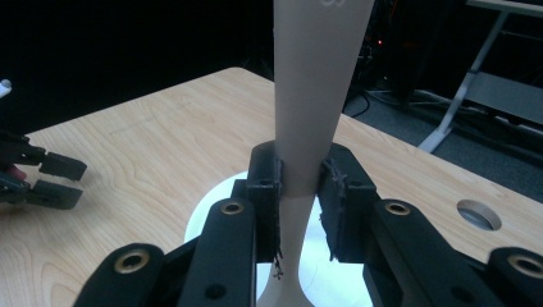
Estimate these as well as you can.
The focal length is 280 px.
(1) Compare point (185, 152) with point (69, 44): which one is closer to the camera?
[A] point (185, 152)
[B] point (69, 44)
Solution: [A] point (185, 152)
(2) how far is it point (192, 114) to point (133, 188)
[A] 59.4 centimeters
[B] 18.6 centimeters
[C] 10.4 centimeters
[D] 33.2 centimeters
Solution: [B] 18.6 centimeters
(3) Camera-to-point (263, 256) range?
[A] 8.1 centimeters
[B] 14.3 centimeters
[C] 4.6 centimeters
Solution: [A] 8.1 centimeters
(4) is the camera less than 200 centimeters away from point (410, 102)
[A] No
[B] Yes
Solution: [B] Yes
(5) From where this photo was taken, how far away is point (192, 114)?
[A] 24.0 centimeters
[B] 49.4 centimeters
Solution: [B] 49.4 centimeters
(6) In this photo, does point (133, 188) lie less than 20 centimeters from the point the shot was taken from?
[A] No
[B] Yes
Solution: [A] No
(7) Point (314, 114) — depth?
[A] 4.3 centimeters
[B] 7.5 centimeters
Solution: [B] 7.5 centimeters
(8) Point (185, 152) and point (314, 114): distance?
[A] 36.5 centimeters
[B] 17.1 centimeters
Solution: [A] 36.5 centimeters
